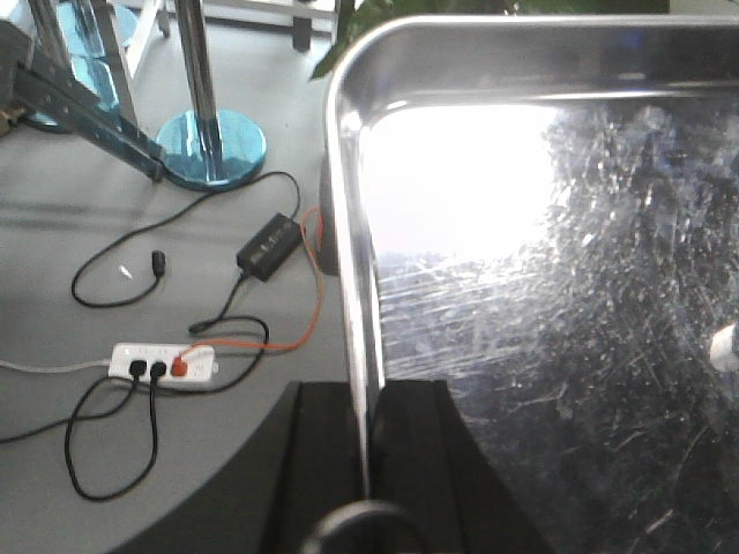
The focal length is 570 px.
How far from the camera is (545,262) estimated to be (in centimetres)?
20.3

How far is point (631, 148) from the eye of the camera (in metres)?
0.226

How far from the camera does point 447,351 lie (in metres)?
0.183

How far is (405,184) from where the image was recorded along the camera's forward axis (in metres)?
0.202

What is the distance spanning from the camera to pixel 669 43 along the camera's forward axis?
218 mm

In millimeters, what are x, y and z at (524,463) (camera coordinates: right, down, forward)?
(52, 65, 177)

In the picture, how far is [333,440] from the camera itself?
9.6 cm

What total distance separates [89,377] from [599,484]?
122.1cm

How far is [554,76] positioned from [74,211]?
4.818ft

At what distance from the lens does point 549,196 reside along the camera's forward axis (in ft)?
0.697

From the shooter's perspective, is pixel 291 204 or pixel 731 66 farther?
pixel 291 204

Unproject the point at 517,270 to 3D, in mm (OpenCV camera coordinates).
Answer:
(57, 7, 200)

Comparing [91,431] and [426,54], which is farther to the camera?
[91,431]

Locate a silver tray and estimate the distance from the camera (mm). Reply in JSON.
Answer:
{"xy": [543, 347], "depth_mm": 191}

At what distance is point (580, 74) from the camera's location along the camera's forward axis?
0.731ft

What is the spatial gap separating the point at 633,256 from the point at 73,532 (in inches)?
45.58

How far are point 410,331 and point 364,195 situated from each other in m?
0.049

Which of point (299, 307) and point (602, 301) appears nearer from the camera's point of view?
point (602, 301)
